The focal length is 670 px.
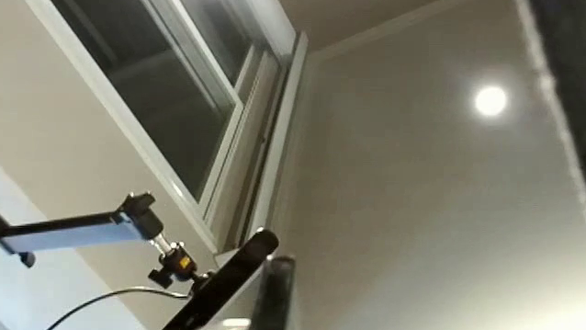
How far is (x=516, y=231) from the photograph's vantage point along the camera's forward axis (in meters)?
2.256

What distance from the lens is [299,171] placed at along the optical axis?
10.752ft

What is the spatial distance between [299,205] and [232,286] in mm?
2368

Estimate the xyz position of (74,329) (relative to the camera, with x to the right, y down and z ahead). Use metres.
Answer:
(-0.603, 0.461, 1.915)

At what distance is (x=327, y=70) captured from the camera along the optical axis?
13.466ft

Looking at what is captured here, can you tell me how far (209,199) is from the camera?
276.4cm

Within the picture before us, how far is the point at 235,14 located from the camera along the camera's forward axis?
3.792 meters

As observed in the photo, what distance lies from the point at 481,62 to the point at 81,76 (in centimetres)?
203.4

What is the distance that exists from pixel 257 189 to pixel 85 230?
229.2 cm

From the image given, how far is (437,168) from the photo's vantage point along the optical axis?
279.1 centimetres

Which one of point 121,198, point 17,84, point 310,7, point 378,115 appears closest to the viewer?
point 17,84

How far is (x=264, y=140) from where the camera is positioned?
3335 millimetres

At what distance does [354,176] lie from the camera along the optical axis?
3.029m

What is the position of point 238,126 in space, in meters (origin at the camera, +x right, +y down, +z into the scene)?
(-0.250, -0.177, 3.228)

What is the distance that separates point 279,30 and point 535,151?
1.802m

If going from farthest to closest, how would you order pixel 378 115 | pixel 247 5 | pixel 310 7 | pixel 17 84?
pixel 310 7 > pixel 247 5 > pixel 378 115 > pixel 17 84

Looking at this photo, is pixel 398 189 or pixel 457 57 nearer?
pixel 398 189

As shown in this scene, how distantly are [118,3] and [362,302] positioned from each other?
2.315m

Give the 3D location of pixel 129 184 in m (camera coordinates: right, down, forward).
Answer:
(-0.491, 0.062, 2.112)

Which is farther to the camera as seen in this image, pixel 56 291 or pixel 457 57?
pixel 457 57

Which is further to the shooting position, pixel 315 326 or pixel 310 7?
pixel 310 7

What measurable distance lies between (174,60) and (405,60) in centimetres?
125.8

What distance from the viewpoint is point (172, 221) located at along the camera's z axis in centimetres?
224.8
